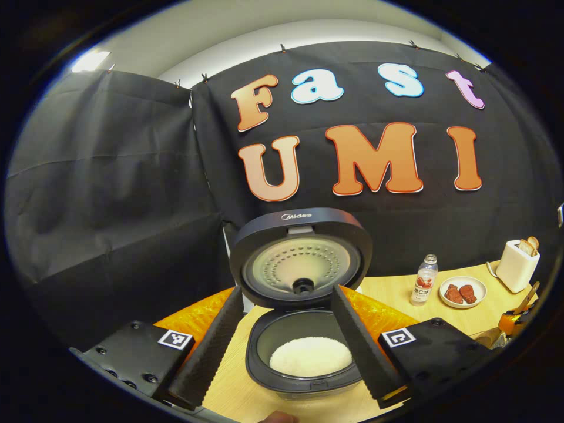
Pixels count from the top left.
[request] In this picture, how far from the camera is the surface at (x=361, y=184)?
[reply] I'd say 68.9 centimetres.
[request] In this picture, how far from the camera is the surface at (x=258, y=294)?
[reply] I'd say 34.2 centimetres.
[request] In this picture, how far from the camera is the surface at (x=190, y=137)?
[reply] I'd say 97.5 centimetres.
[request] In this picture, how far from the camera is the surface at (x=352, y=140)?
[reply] I'd say 65.6 centimetres.
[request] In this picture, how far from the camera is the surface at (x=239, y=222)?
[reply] I'd say 108.9 centimetres.
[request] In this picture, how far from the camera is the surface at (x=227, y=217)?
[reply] I'd say 109.0 centimetres.
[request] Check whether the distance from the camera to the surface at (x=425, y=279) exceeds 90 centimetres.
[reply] No.
